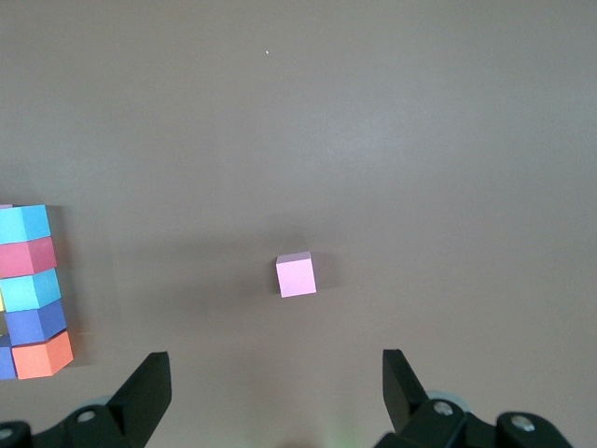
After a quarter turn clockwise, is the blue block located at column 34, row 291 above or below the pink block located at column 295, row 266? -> above
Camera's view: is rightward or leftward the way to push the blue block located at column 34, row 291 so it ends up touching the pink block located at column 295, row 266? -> rightward
